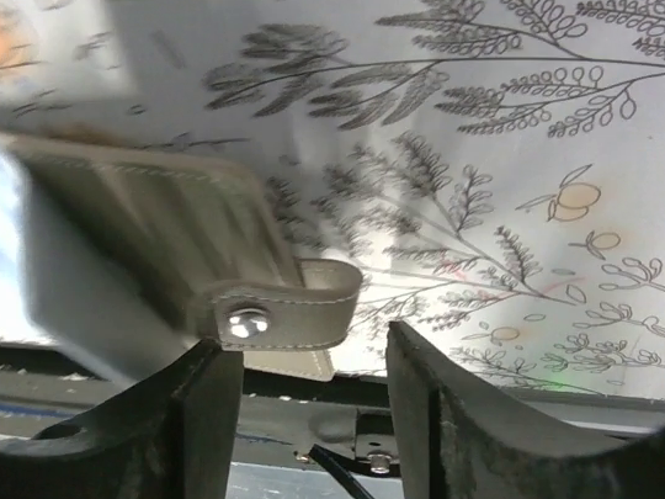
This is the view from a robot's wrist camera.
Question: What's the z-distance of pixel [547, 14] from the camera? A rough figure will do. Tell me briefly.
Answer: It's roughly 94 millimetres from the lens.

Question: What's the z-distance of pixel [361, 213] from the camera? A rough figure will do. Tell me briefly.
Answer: It's roughly 140 millimetres from the lens.

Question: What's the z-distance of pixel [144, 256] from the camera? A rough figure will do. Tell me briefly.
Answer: It's roughly 148 millimetres from the lens.

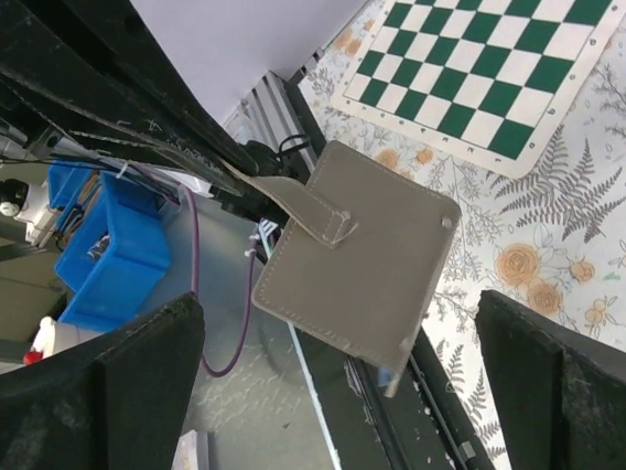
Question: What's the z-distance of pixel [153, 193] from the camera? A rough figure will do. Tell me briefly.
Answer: It's roughly 998 millimetres from the lens.

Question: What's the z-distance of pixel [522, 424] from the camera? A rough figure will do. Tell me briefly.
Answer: It's roughly 109 millimetres from the lens.

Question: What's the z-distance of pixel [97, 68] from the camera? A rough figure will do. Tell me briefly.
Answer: It's roughly 182 millimetres from the lens.

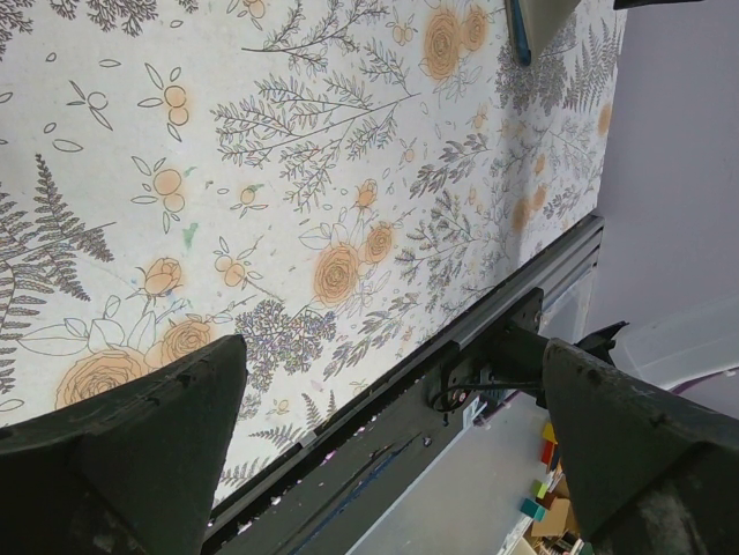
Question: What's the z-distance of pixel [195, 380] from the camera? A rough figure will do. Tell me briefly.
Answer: It's roughly 112 millimetres from the lens.

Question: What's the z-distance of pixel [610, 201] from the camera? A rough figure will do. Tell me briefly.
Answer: It's roughly 696 millimetres from the lens.

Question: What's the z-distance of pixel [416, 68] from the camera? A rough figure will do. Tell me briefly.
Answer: It's roughly 325 millimetres from the lens.

